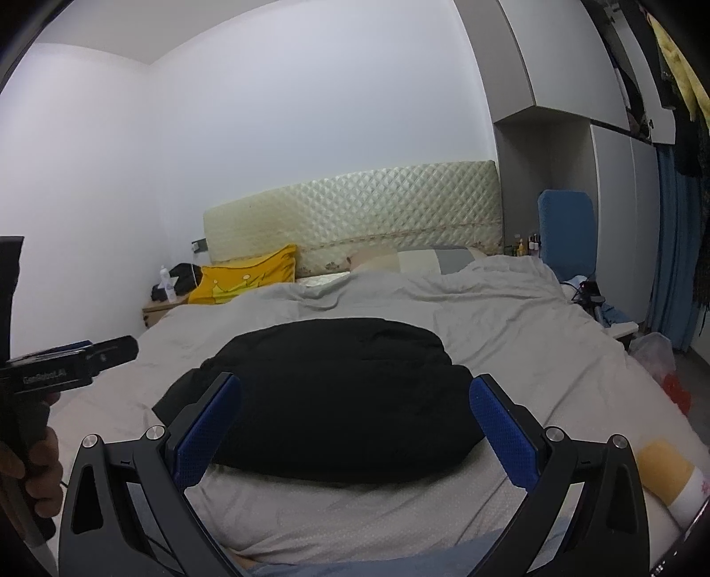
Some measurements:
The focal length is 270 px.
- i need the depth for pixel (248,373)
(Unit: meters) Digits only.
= 0.406
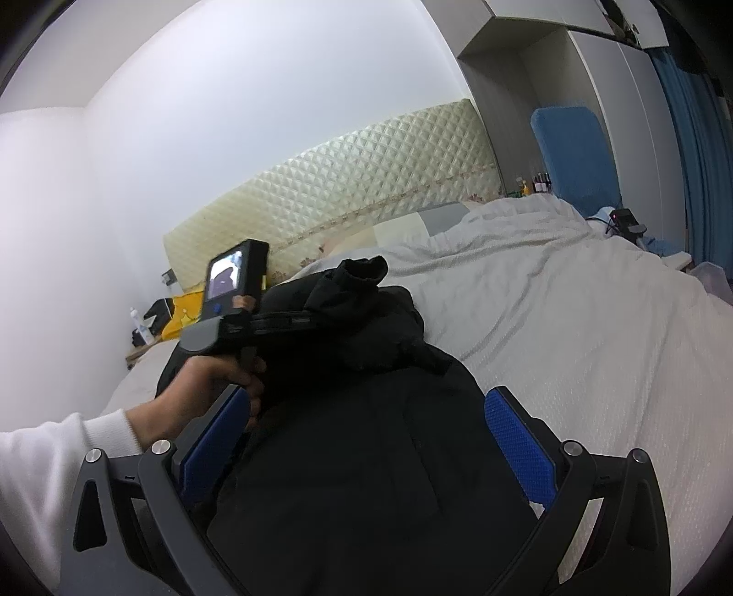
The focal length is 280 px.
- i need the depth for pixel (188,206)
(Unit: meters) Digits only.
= 1.201
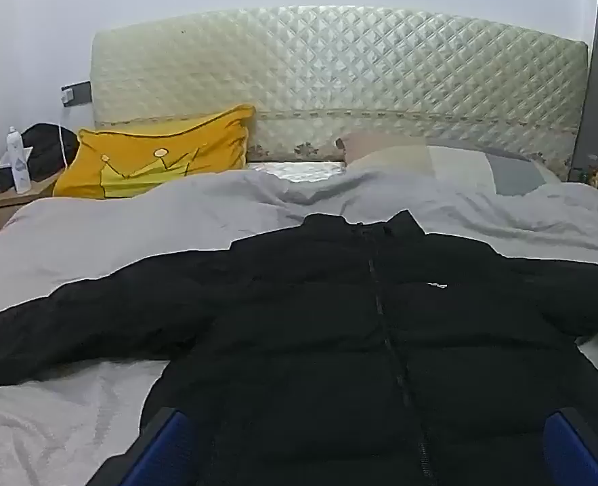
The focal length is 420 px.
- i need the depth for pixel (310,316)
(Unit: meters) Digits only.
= 0.529
